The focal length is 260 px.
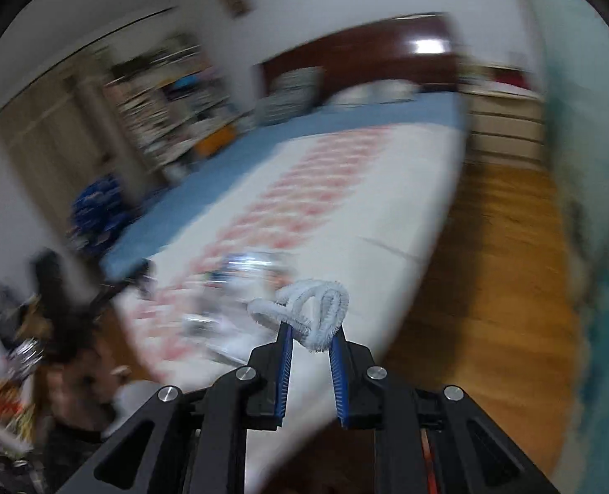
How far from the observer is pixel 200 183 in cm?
146.9

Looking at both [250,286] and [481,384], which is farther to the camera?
[481,384]

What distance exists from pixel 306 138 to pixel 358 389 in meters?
1.34

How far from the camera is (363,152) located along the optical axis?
33.41 inches

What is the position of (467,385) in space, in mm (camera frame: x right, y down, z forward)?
(496, 413, 571)

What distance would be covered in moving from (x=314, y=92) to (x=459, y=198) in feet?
4.53

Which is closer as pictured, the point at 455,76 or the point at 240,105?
the point at 455,76

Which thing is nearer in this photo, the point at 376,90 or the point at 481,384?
the point at 481,384

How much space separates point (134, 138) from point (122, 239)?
1184 mm

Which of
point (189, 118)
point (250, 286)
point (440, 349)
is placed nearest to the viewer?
point (250, 286)

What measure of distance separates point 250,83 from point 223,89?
0.41 metres

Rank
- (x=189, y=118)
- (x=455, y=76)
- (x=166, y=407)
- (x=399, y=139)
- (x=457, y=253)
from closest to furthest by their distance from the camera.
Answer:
(x=166, y=407)
(x=399, y=139)
(x=457, y=253)
(x=455, y=76)
(x=189, y=118)

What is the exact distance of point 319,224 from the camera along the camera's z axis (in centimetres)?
59.6

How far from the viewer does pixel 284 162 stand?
42.85 inches

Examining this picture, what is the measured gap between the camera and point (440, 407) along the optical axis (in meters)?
0.06

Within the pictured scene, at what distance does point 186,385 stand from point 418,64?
6.528 ft

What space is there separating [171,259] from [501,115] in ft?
6.04

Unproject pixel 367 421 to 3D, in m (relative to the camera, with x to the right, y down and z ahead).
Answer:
(0.020, 0.055, 0.065)

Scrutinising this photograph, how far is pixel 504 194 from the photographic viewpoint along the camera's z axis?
106.2 centimetres

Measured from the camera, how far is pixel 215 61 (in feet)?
7.41

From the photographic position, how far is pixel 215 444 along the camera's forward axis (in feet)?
0.16

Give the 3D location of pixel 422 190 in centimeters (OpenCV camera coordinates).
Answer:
(28.9, -14.3, 56.9)

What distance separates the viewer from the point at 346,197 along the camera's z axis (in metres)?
0.65
